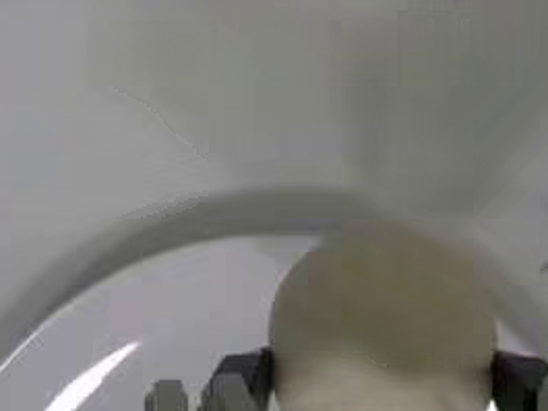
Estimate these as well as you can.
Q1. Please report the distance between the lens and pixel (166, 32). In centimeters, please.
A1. 37.0 cm.

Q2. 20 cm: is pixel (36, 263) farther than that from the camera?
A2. Yes.

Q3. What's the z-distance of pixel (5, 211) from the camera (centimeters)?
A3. 36.3 cm.

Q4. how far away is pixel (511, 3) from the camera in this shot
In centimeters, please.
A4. 36.9 cm.

